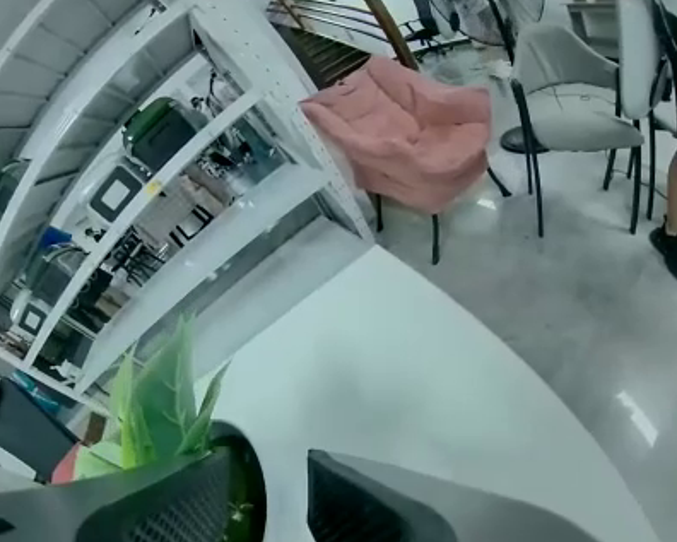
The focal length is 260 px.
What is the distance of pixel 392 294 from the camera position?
27.2 cm

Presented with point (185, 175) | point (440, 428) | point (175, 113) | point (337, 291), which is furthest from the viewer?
point (185, 175)

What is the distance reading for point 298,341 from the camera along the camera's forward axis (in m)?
0.287

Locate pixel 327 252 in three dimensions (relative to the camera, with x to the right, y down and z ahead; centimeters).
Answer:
(-6.2, -11.0, 151.7)

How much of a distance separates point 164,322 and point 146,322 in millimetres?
787

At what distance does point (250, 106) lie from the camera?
874 mm

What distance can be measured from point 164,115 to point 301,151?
0.661 m

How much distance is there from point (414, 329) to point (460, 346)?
44mm

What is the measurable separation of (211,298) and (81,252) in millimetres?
976

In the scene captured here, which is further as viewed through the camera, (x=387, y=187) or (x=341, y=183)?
(x=387, y=187)

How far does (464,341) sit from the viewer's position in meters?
0.202

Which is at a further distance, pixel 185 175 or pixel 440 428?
pixel 185 175

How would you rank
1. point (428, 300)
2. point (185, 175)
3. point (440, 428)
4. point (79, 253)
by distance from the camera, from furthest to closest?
point (185, 175) → point (79, 253) → point (428, 300) → point (440, 428)

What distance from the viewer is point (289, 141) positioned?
55.27 inches

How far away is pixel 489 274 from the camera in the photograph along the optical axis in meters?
1.229

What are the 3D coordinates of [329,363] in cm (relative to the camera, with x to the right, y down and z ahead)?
(-0.7, 9.1, 24.7)

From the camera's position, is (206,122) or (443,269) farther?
(443,269)

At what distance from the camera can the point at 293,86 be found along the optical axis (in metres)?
1.224

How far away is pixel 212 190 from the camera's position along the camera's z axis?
261.1cm

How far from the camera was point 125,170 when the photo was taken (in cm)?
84.5

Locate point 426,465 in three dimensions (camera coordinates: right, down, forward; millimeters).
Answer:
(68, 128, 147)

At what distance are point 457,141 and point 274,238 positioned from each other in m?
1.227

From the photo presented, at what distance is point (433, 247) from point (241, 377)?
4.240ft
